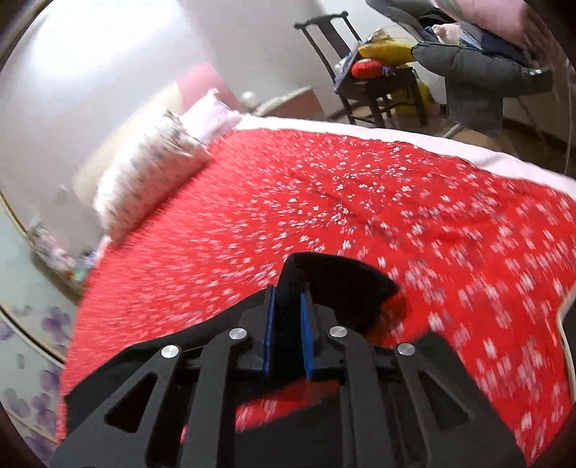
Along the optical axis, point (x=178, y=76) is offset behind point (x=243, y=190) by six hundred ninety-six millimetres.
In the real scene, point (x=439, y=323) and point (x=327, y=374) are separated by one hundred thirty-three millimetres, point to point.
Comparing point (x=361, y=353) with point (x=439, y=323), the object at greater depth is point (x=439, y=323).
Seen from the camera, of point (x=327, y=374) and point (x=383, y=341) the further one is point (x=383, y=341).
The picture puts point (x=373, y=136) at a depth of three hundred ninety-seven millimetres.
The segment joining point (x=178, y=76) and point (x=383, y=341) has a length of one thousand nine hundred three millimetres.
